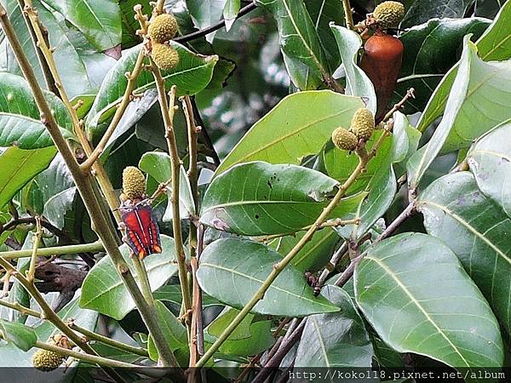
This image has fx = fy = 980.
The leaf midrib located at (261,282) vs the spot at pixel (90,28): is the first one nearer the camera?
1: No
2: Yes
2
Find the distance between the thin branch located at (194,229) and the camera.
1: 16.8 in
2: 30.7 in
1
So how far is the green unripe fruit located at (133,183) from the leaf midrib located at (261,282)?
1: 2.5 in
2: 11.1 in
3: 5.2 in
1
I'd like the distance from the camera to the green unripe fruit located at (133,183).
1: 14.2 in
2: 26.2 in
1
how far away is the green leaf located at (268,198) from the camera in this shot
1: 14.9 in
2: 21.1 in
1
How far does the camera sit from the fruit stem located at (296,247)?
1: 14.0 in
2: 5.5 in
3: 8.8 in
1
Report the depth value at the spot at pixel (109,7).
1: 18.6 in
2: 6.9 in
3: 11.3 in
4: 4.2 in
1
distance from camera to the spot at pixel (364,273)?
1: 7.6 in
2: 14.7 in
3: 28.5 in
2
